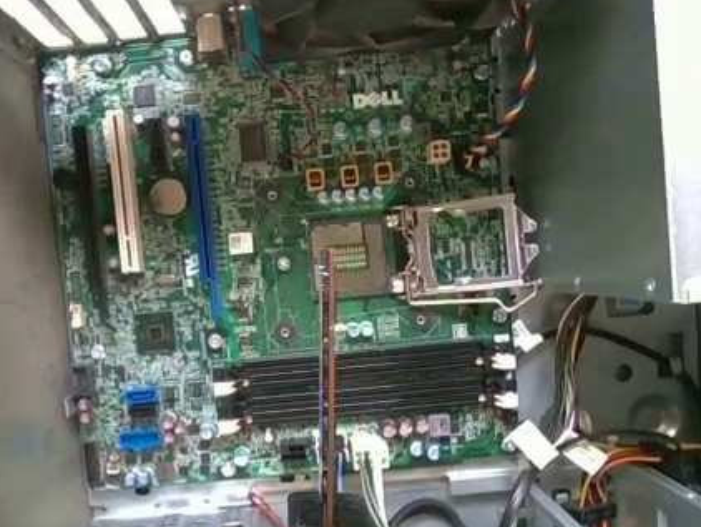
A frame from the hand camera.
> Is the gap between the camera and the surface at (x=374, y=391) smaller than 8 in? Answer in JSON.
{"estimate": false}
> What depth does the camera see the surface at (x=484, y=291) at, in inches? Answer in JSON.
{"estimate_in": 14.0}
> Depth reading at the surface at (x=660, y=501), in inches? Answer in JSON.
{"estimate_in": 12.5}
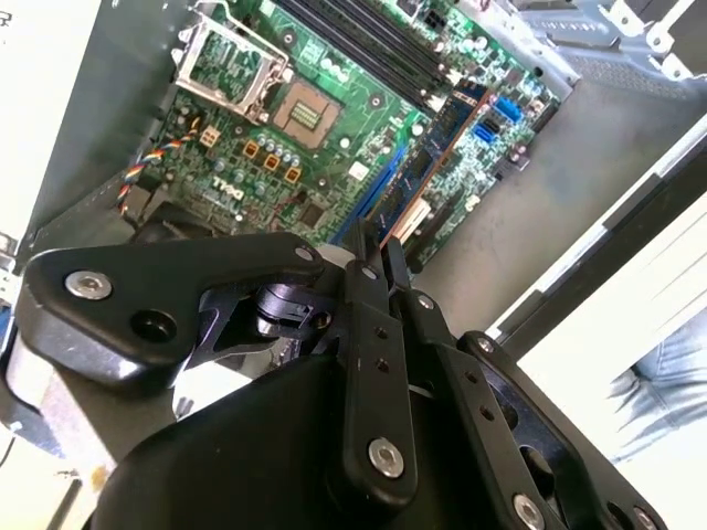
> Is the gap between the camera and the surface at (x=27, y=319) smaller than 5.9 in? Answer in JSON.
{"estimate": true}
> What depth does the camera see the surface at (x=161, y=102) at, in inches? Answer in JSON.
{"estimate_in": 12.9}
> Depth reading at the surface at (x=57, y=86), in inches? Answer in JSON.
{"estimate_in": 7.2}
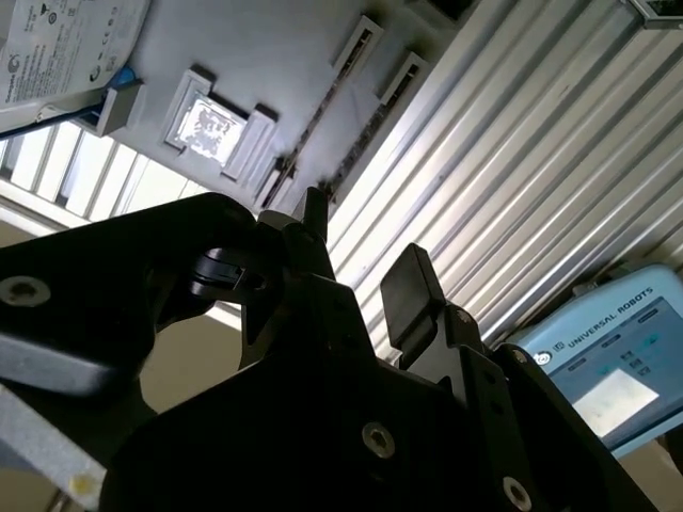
> Is the gap between the camera and the surface at (x=266, y=134) smaller than 20 in? Answer in JSON.
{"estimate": true}
> What depth does the camera see the surface at (x=369, y=280) at, in inches? Answer in JSON.
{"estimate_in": 14.5}
> Depth reading at the surface at (x=618, y=217), in inches? Answer in JSON.
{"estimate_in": 13.7}
